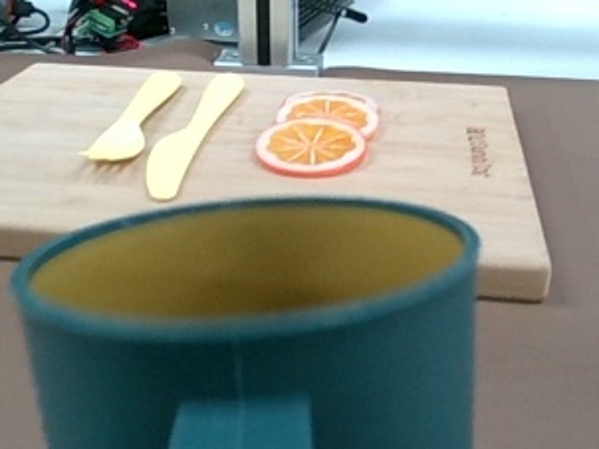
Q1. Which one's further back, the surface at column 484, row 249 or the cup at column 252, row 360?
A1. The surface at column 484, row 249

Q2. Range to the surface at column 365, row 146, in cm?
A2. 39.6 cm

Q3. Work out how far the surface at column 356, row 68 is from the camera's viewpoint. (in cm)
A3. 60.3 cm

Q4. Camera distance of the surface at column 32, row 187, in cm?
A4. 36.4 cm

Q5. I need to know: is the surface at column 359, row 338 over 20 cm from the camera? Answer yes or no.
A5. No

